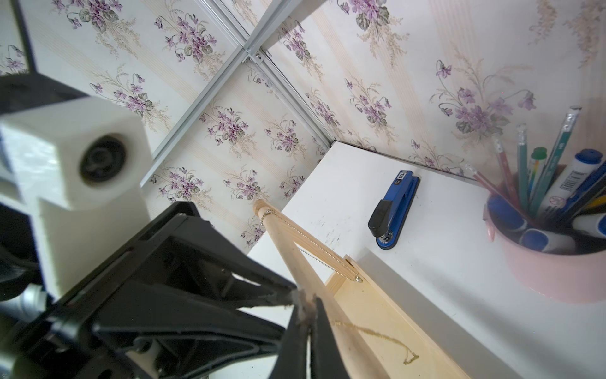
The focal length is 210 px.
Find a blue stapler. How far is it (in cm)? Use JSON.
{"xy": [388, 217], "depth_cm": 39.1}
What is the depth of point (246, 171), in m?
0.75
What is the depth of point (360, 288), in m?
0.40
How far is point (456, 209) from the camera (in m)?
0.36
